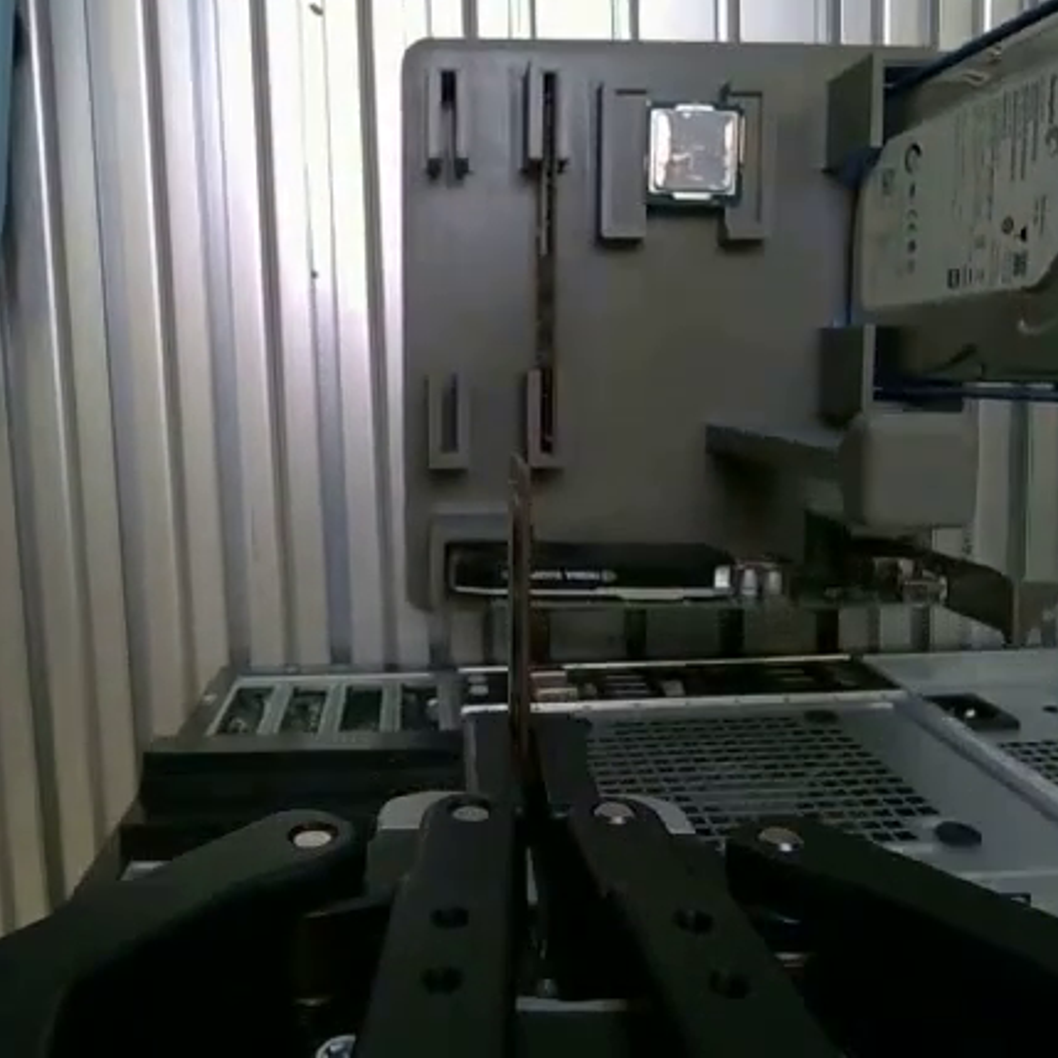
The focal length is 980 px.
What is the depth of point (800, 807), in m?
0.262
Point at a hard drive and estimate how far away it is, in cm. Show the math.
Position in the image: (1032, 208)
Edges: (1039, 23), (1039, 381)
Size in the image = 381 - 23 = 358 px
True size ≈ 9.6 cm
Depth = focal length * true size / size in the image = 980 * 9.6 / 358 = 26.3 cm
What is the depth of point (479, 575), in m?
0.313
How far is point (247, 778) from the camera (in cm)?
24.7
